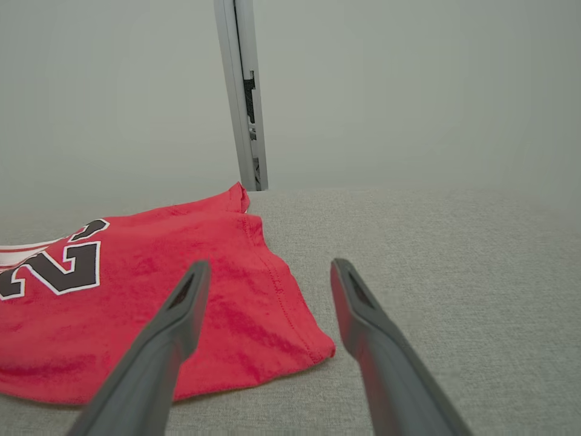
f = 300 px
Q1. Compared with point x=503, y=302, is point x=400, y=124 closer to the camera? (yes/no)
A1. No.

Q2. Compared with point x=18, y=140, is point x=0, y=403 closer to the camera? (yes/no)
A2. Yes.

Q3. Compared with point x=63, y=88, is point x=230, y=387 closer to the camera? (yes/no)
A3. Yes.

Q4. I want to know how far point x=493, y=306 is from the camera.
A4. 23 centimeters.

